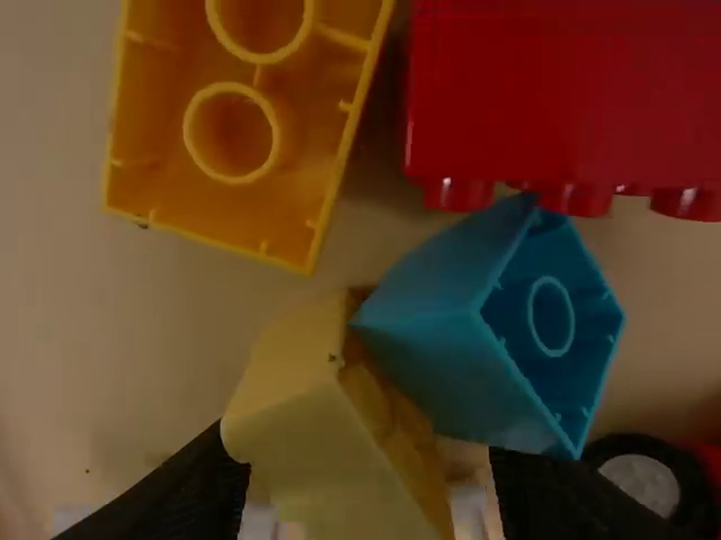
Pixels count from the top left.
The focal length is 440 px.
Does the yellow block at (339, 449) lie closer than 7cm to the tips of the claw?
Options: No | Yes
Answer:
Yes
